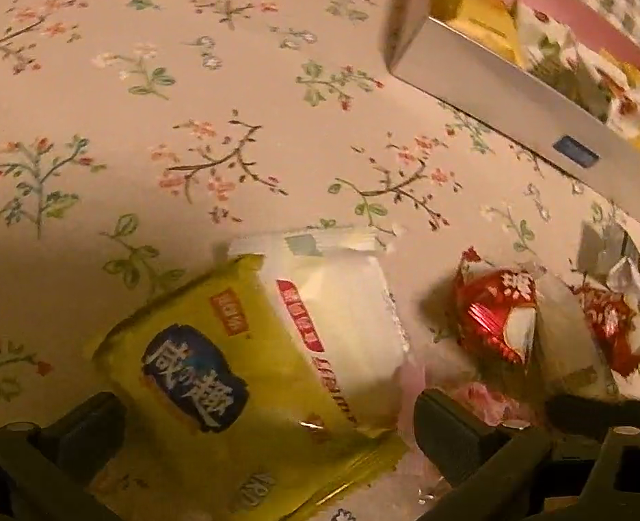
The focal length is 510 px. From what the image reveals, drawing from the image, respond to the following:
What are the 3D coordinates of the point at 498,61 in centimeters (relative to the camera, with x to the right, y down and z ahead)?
(9.9, -10.8, 25.2)

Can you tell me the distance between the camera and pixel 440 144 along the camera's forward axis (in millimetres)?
267

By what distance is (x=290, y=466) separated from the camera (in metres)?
0.133

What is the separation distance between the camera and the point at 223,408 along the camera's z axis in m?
0.134

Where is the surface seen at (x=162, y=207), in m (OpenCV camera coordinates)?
(-0.059, -0.020, 0.185)

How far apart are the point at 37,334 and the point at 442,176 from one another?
0.201m

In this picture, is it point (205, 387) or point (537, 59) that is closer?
point (205, 387)

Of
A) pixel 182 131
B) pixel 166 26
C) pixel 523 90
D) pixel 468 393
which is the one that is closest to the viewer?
pixel 468 393

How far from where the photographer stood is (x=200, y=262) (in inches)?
7.18

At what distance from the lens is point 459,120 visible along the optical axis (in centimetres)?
28.4

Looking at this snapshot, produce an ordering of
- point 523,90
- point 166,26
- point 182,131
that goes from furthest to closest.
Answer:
point 523,90, point 166,26, point 182,131

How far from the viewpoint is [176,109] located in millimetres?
207

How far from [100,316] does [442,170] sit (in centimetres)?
18.1

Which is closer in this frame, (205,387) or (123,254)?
(205,387)

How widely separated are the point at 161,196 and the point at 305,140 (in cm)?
7.5

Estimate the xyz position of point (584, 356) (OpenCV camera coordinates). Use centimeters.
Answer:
(11.7, 4.1, 20.0)

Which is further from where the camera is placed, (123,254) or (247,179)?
(247,179)

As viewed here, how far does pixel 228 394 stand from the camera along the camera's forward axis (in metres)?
0.135

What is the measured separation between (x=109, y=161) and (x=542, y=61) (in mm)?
258

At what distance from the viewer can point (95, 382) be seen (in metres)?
0.148

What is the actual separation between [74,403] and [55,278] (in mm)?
44

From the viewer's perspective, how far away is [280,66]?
0.243 metres

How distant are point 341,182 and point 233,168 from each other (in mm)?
49
